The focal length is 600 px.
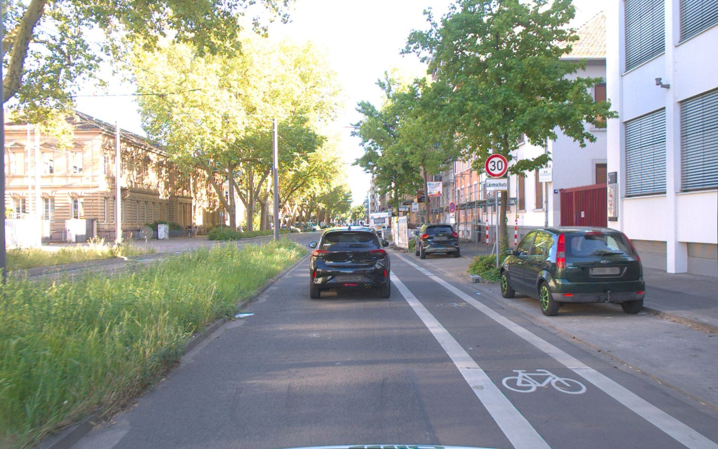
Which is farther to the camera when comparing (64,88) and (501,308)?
(64,88)

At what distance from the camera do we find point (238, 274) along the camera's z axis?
1307 cm

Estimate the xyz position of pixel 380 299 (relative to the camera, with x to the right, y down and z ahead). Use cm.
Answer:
(31, 153, 1228)

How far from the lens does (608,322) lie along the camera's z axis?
942 cm

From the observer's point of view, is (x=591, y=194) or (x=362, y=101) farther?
(x=362, y=101)

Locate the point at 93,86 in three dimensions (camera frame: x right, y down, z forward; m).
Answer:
(-11.90, -5.61, 26.46)

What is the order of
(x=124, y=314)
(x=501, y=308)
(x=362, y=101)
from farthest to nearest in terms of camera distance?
(x=362, y=101), (x=501, y=308), (x=124, y=314)

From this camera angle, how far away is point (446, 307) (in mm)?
11349

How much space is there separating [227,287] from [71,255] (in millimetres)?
17134

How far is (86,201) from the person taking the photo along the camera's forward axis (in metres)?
57.4

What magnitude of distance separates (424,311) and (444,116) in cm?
658

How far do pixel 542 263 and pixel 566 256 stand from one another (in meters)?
0.67

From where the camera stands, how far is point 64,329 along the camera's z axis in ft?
18.4

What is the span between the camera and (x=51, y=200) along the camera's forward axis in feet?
190

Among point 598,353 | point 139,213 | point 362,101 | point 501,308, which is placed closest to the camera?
point 598,353

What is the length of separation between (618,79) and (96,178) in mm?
51009

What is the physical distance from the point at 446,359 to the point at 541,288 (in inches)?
175

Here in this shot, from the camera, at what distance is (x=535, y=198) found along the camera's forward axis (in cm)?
2828

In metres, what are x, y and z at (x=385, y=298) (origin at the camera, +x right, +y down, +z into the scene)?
(0.43, 1.50, 12.29)

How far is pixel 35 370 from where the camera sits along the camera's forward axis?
14.2 ft

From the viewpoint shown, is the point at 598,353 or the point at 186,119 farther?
the point at 186,119

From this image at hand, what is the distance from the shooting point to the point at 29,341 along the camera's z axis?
4.81m

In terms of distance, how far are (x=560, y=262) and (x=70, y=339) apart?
7333 millimetres
